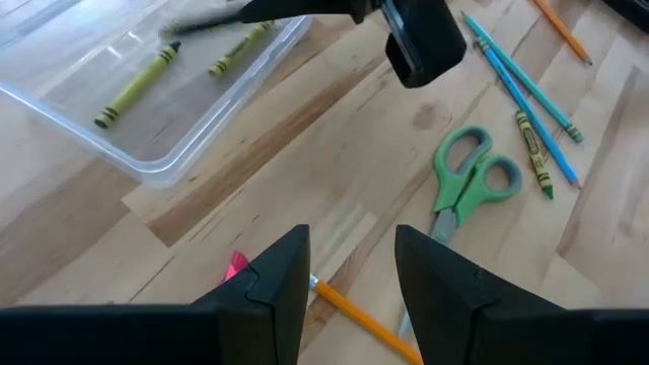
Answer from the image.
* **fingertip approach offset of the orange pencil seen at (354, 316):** 71 mm
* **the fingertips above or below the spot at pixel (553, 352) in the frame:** above
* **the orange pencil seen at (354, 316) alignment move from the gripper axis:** 7 mm to the right; 95 mm down
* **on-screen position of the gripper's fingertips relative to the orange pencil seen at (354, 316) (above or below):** above
